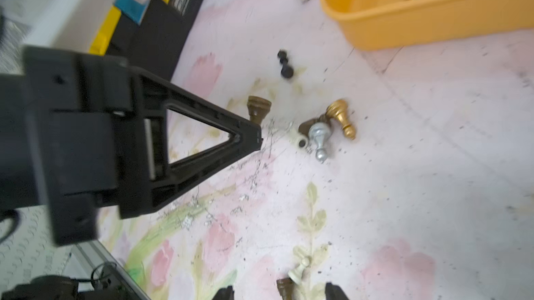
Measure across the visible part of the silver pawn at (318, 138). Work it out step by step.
True size ≈ 3.9 cm
Edges: (316, 158), (321, 122)
Apparent size = sqrt((321 - 316)^2 + (158 - 122)^2) = 36 px
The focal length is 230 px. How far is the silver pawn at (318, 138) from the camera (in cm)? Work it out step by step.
Distance = focal length * true size / apparent size = 230 * 3.9 / 36 = 24.9 cm
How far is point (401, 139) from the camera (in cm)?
22.4
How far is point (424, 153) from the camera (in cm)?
21.0
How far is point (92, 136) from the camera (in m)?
0.086
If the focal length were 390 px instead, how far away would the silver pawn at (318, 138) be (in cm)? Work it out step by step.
Distance = focal length * true size / apparent size = 390 * 3.9 / 36 = 42.2 cm
